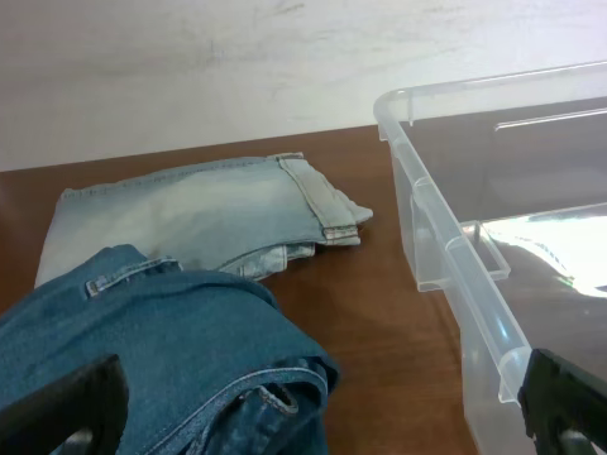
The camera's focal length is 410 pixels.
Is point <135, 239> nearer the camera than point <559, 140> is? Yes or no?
No
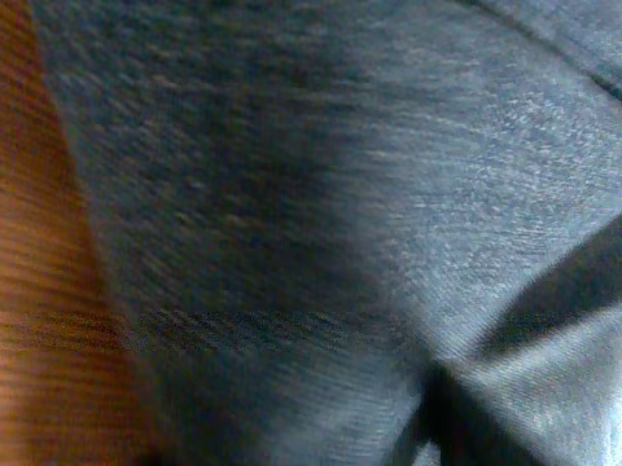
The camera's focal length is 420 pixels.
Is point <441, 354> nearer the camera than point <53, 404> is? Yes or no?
No
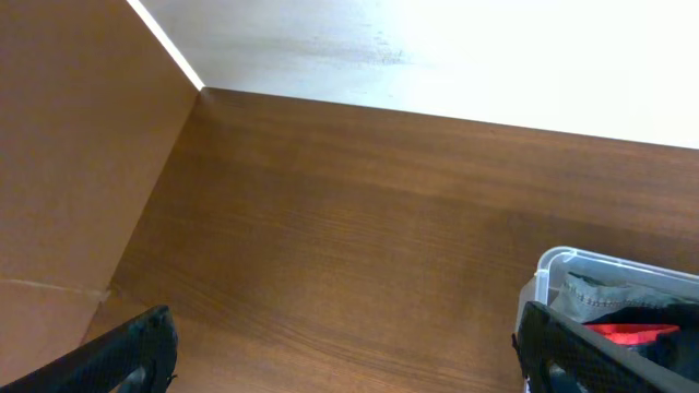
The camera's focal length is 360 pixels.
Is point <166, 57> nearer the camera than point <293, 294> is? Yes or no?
No
